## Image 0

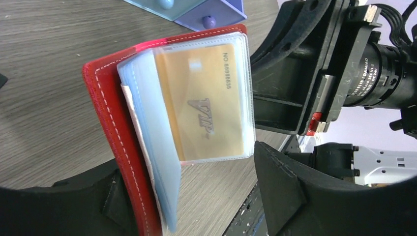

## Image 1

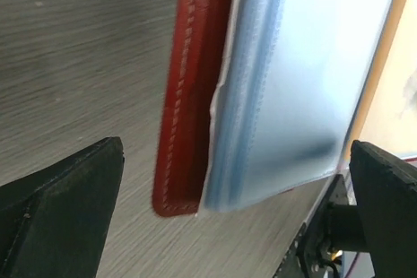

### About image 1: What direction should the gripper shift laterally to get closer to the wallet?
Right.

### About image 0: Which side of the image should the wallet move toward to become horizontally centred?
Right.

